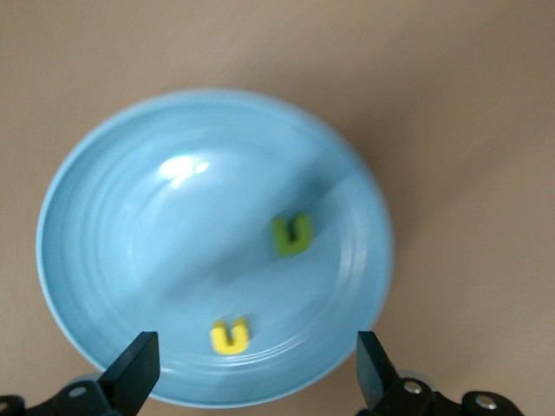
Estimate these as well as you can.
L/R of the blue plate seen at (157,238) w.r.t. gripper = Left
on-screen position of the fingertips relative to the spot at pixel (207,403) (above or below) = Above
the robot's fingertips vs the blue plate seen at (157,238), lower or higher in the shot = Lower
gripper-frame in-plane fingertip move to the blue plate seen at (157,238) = Left: 64 millimetres / up: 42 millimetres
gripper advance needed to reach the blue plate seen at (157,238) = 43 millimetres
